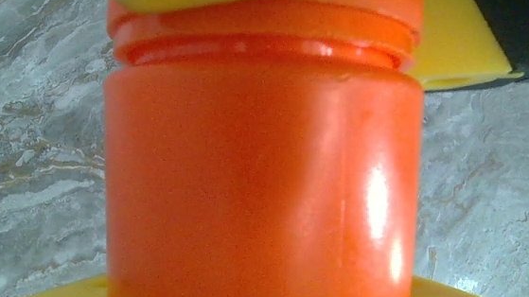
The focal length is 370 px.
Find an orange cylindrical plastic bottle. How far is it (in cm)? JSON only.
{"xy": [264, 115], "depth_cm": 4.9}
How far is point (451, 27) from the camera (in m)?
0.082
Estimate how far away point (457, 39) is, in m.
0.082
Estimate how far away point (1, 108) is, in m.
0.300
